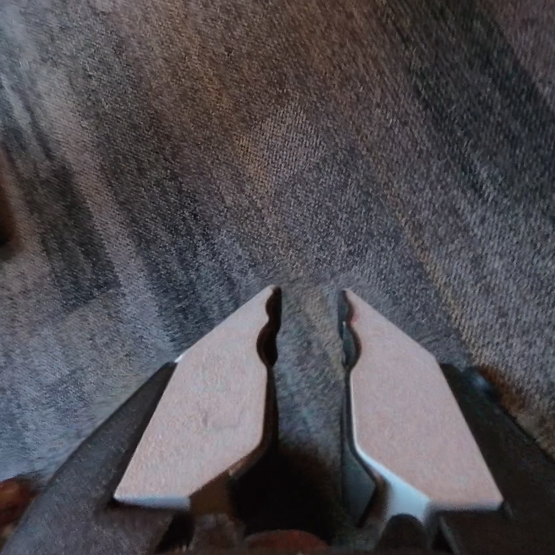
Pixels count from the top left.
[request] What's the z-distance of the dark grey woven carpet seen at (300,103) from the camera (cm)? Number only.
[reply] 66.1
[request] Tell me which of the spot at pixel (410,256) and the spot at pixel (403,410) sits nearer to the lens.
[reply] spot at pixel (403,410)
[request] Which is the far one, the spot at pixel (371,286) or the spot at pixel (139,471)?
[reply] spot at pixel (371,286)
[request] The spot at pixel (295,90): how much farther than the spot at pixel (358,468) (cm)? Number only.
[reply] 60.3
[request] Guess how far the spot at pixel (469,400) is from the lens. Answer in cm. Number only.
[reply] 7.6
